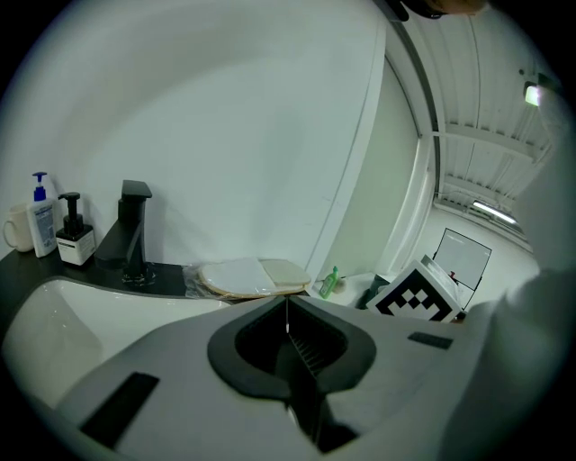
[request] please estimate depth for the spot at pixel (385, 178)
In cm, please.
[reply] 93.9cm
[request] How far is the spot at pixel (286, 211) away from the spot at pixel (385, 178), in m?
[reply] 1.053m
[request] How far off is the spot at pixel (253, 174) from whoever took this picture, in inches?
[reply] 11.9in
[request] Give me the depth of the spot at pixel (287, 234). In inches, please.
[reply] 16.4in
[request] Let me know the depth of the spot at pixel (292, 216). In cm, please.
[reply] 40.2cm
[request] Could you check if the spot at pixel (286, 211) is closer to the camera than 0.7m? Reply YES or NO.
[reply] YES
